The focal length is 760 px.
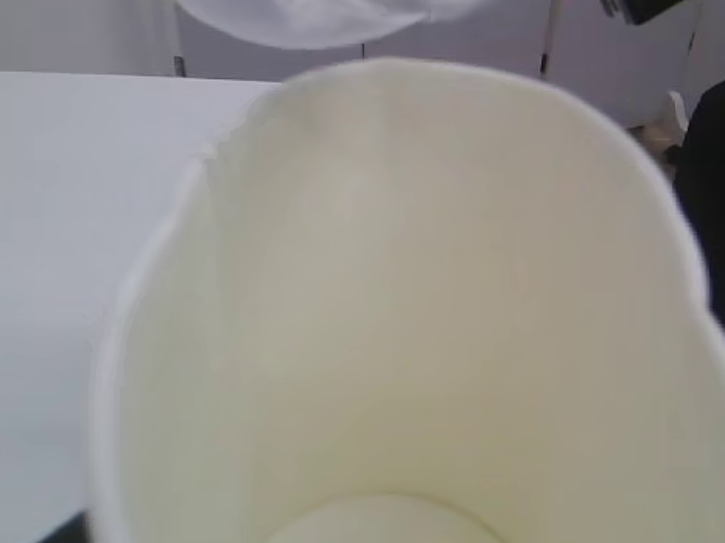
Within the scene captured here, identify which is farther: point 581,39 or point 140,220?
point 581,39

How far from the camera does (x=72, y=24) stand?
111.8 cm

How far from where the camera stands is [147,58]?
138.4 cm

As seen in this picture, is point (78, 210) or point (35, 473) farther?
point (78, 210)

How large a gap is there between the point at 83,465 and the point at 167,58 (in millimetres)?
1322

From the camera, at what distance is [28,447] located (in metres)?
0.27

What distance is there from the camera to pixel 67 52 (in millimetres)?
1117

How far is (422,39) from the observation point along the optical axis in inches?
64.17

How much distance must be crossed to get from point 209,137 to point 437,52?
1.28 metres

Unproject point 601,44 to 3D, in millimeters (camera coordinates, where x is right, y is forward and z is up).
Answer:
(551, 1742, 524)

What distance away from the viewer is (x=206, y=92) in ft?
1.68

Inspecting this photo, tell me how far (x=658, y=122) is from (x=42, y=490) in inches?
77.44

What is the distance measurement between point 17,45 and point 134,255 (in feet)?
2.51

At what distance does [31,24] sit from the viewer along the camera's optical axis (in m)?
1.02

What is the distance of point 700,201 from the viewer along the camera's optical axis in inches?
42.36

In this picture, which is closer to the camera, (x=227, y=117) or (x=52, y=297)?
(x=52, y=297)

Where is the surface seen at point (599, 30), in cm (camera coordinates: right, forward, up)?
(53.9, 171.6, 54.8)
